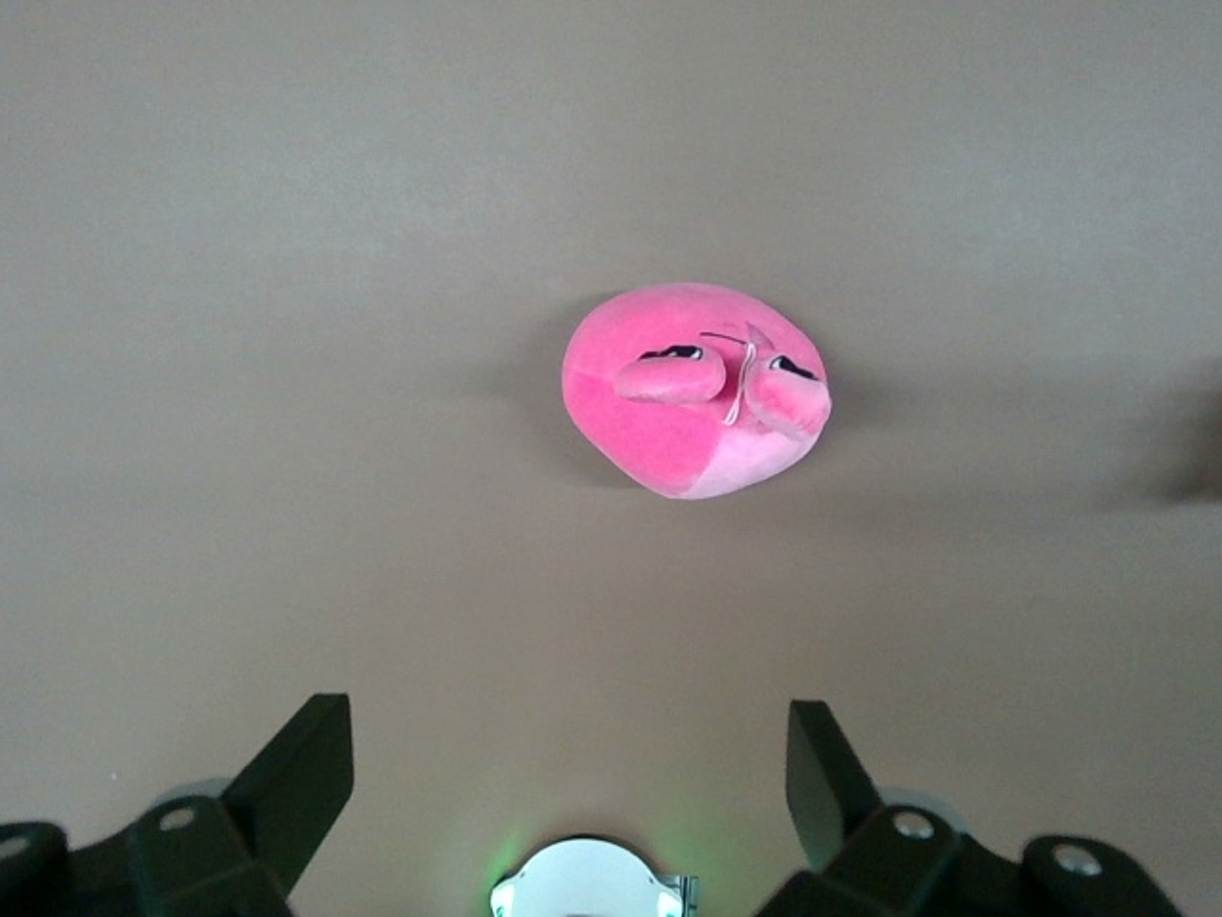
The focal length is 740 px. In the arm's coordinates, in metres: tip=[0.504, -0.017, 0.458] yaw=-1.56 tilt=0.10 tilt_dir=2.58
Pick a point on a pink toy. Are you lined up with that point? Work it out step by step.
Pink toy: at (694, 383)
Where the gripper would land: (629, 472)
Offset right in the image ≈ 0.040 m
Offset up in the image ≈ 0.065 m
Image right, in the arm's axes = (cos(yaw), sin(yaw)) = (cos(-1.56), sin(-1.56)) = (0.011, -1.000)
Image up, in the arm's axes = (-sin(yaw), cos(yaw)) = (1.000, 0.011)
Move = offset right × image right + offset up × image up = 0.040 × (0.011, -1.000) + 0.065 × (1.000, 0.011) = (0.065, -0.039) m
Goal = tip + move = (0.504, -0.017) + (0.065, -0.039) = (0.569, -0.056) m
Length of the move = √(0.065² + (-0.039)²) = 0.076 m
Lined up (within 0.02 m)? 0.076 ≥ 0.02, so no
